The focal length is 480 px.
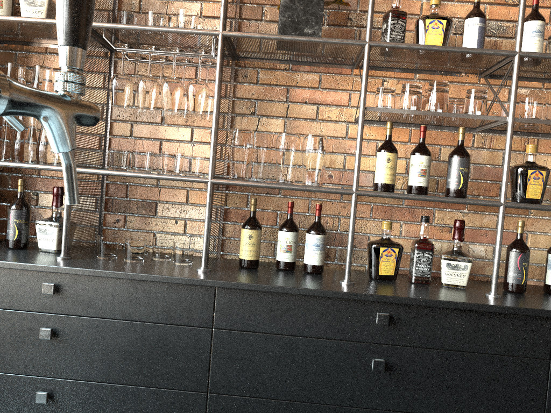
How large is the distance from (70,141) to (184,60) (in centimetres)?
180

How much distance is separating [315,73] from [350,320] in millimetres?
1135

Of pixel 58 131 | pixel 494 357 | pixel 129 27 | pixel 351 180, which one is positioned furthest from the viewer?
pixel 351 180

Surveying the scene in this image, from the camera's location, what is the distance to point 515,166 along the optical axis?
6.40ft

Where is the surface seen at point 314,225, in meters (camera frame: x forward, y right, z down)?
(2.00, 0.16, 0.08)

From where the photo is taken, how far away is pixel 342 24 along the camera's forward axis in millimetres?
2171

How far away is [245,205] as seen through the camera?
222 centimetres

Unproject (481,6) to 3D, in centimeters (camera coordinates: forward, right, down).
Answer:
(215, 93, -90)

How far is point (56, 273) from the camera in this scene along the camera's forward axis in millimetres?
1775

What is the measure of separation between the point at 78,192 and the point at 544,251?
2272mm

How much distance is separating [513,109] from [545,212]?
0.63 meters

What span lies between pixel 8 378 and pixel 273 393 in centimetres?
100

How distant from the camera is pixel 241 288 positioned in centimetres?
171

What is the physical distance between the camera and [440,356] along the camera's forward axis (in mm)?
1729

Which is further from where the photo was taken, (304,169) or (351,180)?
(351,180)

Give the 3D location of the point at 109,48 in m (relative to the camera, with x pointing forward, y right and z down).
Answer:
(2.17, -0.75, -0.72)

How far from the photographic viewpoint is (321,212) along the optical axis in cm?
221

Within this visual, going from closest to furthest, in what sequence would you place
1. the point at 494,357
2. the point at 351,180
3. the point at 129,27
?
the point at 494,357, the point at 129,27, the point at 351,180

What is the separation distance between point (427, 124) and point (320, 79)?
53 cm

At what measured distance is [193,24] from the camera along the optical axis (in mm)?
1908

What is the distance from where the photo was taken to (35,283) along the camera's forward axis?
1781 millimetres

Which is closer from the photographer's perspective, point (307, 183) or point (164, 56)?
point (307, 183)

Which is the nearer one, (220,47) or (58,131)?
(58,131)
